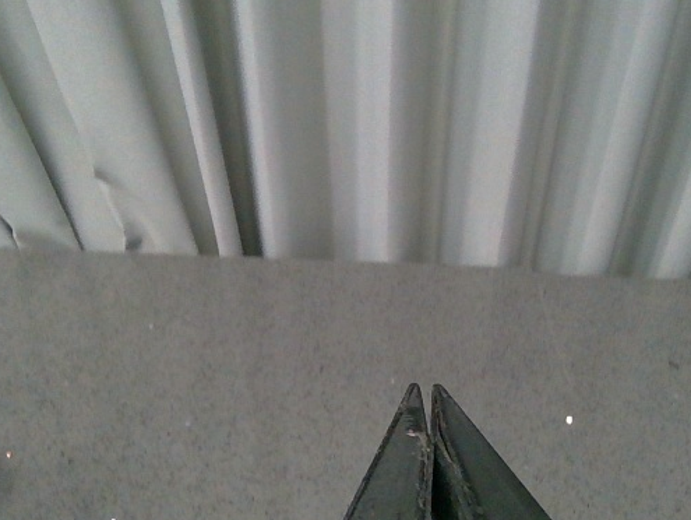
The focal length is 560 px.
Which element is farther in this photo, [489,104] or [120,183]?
[120,183]

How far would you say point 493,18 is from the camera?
1.769 ft

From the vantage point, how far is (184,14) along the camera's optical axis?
54.5 centimetres

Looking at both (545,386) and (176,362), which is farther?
(176,362)

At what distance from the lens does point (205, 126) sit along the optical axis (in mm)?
604

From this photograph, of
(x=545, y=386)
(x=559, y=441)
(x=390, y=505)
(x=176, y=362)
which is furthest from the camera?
(x=176, y=362)

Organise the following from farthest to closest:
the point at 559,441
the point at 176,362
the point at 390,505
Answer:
the point at 176,362, the point at 559,441, the point at 390,505

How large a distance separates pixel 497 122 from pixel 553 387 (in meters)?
0.278

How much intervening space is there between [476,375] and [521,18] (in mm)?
336

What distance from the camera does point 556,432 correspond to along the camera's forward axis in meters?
0.437

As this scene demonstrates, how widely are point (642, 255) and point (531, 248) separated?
134 millimetres

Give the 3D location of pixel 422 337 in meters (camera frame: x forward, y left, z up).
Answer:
(0.546, -0.076, -0.077)

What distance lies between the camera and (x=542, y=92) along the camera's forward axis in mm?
574

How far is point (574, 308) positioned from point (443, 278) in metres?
0.146

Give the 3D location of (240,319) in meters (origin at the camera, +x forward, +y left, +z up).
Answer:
(0.580, 0.108, -0.062)

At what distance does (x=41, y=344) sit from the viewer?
0.554 m

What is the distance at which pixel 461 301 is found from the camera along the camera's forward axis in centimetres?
59.7

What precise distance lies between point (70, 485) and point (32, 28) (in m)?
0.446

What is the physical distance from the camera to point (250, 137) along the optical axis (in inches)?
24.49

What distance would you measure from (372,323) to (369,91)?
0.789 ft

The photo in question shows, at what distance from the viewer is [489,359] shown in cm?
51.4

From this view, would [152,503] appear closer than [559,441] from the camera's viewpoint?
Yes

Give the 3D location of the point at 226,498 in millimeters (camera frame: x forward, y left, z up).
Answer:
(397, 85, -171)
